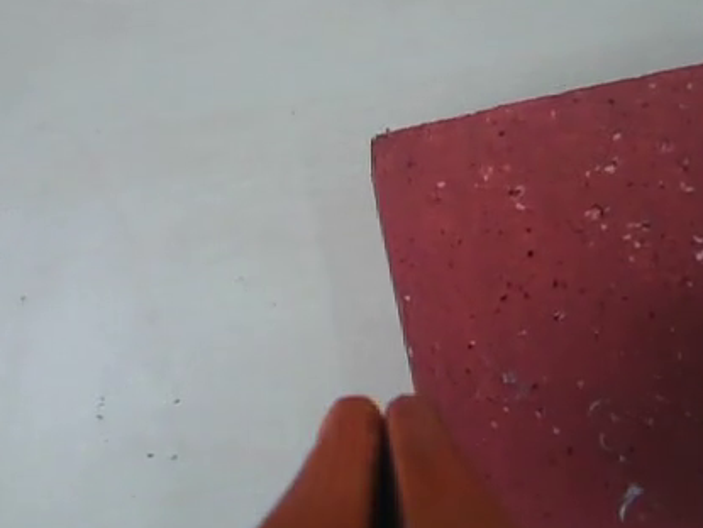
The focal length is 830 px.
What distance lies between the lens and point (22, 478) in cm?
25.8

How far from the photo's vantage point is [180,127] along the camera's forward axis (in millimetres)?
261

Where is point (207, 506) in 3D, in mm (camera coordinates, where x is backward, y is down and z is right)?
(-255, 73, -43)

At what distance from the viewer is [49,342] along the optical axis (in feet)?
0.852

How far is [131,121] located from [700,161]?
0.547 ft

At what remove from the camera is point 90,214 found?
0.857ft

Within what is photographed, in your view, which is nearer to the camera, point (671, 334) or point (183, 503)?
point (671, 334)

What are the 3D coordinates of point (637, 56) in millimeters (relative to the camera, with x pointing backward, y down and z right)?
(-256, -65, 89)

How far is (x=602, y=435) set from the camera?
0.668ft

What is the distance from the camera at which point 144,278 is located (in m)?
0.259

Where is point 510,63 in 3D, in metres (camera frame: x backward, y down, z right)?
(-0.258, -0.063, 0.050)

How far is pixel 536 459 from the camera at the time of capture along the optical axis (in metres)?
0.204

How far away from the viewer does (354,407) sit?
112 mm

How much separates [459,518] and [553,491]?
130 mm

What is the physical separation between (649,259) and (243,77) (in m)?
0.135

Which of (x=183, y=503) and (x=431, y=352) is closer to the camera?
(x=431, y=352)

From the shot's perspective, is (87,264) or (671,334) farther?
(87,264)

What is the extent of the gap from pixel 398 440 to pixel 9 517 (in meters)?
0.198

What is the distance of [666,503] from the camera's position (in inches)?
7.97

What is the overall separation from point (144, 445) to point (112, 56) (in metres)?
0.121

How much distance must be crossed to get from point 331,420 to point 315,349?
14.8cm
